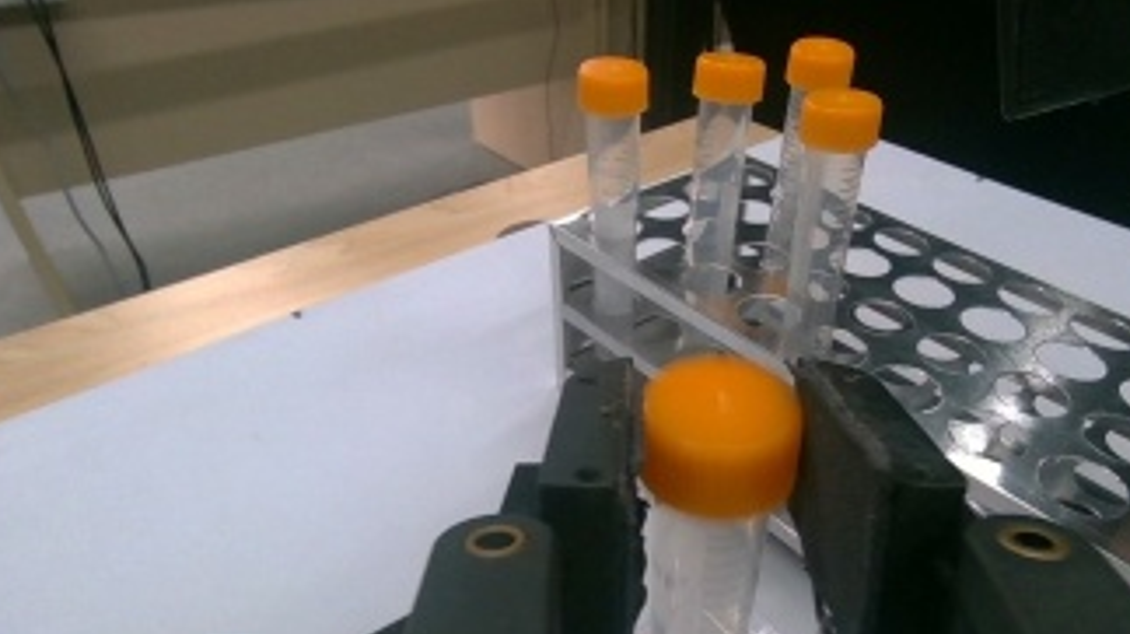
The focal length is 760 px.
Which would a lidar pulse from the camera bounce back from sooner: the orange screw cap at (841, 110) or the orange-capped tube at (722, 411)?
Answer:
the orange-capped tube
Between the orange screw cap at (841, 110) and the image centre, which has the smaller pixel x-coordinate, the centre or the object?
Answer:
the centre
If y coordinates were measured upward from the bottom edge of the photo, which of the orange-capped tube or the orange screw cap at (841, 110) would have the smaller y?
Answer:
the orange-capped tube
